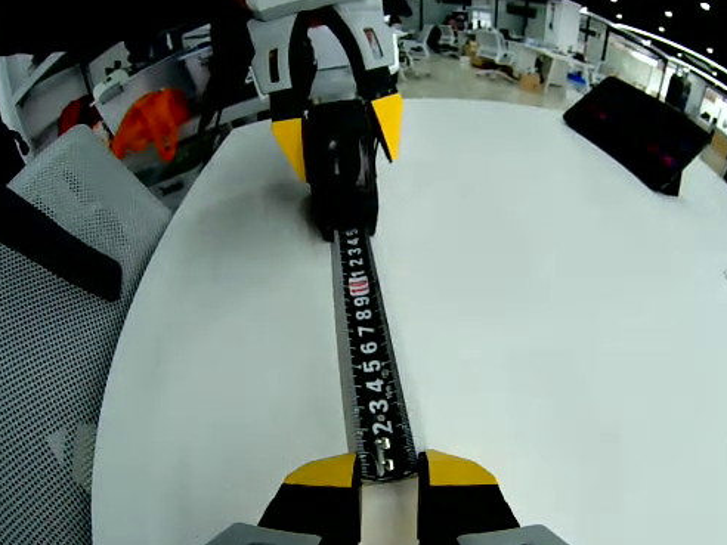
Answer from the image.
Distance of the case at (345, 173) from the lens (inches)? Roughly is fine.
Approx. 8 inches
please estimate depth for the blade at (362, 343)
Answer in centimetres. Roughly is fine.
Approx. 15 centimetres
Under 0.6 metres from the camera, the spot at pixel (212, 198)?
Yes
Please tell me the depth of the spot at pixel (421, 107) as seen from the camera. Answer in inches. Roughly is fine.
Approx. 17 inches
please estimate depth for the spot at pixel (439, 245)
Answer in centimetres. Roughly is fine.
Approx. 21 centimetres
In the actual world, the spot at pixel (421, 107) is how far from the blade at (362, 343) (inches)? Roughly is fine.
Approx. 16 inches
